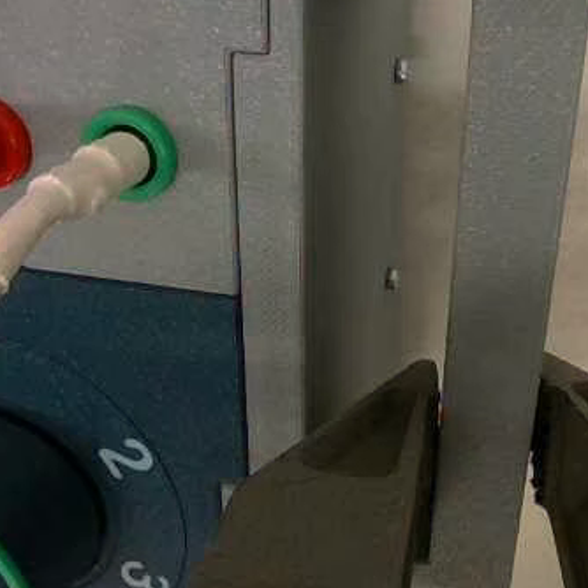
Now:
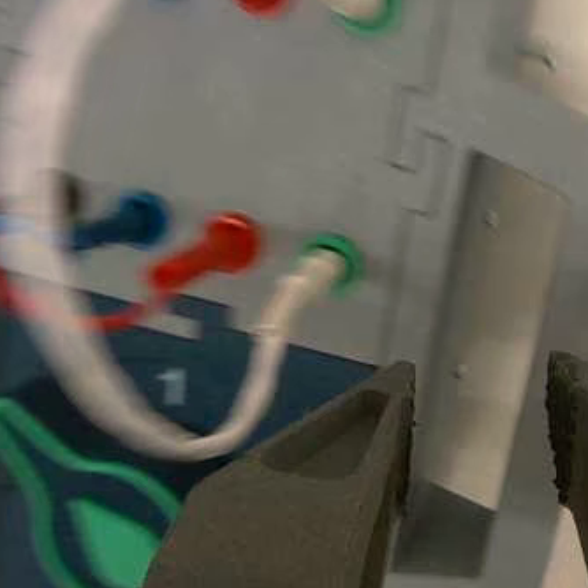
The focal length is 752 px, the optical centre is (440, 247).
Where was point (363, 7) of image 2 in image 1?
out of view
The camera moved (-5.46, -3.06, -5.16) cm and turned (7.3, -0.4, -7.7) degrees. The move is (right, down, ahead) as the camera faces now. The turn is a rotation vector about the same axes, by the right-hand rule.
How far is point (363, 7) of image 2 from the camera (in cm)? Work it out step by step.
Match in image 1: out of view, so can't triangulate
Estimated depth ≈ 14.6 cm
